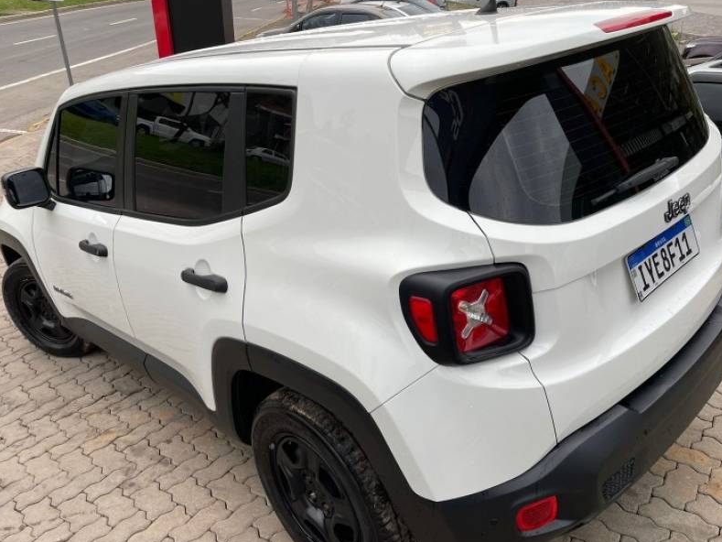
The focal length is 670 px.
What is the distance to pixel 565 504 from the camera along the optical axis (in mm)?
1828

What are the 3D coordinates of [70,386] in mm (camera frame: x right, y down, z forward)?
(-1681, 670, 3895)

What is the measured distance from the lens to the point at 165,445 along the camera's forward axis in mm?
3307

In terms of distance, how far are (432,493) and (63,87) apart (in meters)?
15.5

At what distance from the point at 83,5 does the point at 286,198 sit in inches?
1486

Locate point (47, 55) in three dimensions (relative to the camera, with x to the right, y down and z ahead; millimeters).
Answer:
(-8869, -6086, 19239)

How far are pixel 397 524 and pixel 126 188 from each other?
1.77 metres

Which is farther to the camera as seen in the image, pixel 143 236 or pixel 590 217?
pixel 143 236

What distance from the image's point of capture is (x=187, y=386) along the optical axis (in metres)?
2.77

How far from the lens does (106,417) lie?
3.58 meters

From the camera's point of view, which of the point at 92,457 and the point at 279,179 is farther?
the point at 92,457

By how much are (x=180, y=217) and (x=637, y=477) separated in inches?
70.9

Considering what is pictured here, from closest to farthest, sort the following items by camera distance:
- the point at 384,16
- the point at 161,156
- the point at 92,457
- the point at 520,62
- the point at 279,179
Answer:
the point at 520,62
the point at 279,179
the point at 161,156
the point at 92,457
the point at 384,16

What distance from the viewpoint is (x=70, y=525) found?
2819mm

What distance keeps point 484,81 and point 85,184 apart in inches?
82.8

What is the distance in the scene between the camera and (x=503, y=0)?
23.5m

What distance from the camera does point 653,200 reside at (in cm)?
201

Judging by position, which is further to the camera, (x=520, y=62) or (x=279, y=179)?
(x=279, y=179)

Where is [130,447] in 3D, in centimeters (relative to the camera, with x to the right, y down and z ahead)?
(-114, 87, 331)

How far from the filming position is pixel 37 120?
12155mm

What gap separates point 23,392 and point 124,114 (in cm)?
196

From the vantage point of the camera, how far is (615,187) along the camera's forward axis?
6.37ft

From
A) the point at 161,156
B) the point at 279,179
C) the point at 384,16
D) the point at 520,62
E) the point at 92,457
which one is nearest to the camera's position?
the point at 520,62
